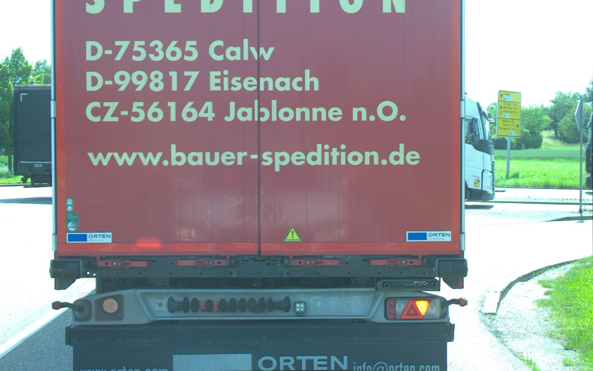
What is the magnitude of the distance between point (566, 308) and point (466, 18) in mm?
5804

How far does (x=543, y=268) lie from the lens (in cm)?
1536

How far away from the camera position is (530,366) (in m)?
8.17

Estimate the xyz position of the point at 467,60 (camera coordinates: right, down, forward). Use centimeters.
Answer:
(106, -73, 645)

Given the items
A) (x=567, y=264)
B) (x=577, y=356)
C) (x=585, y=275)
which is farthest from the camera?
(x=567, y=264)

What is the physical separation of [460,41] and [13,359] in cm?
420

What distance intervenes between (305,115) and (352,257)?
0.93 meters

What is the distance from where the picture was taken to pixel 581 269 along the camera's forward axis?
15.7 meters

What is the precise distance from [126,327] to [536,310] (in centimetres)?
598

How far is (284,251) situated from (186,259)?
2.05 ft

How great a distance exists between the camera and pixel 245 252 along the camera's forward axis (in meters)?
6.48

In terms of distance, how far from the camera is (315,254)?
646 centimetres

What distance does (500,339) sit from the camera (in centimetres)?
924

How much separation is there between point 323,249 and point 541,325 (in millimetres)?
4647

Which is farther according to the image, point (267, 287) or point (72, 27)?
point (267, 287)

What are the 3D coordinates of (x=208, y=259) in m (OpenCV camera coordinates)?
(-0.53, 0.47, 6.50)

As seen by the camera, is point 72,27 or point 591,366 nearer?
point 72,27

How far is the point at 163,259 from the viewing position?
21.4 feet

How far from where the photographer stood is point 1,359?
8.12m

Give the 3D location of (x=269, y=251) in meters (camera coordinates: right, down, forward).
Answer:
(-0.15, 0.42, 6.46)

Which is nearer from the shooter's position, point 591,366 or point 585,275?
point 591,366

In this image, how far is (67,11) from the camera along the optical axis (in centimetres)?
640

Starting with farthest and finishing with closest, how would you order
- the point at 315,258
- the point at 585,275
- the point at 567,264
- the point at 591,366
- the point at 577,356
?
the point at 567,264 > the point at 585,275 > the point at 577,356 > the point at 591,366 > the point at 315,258
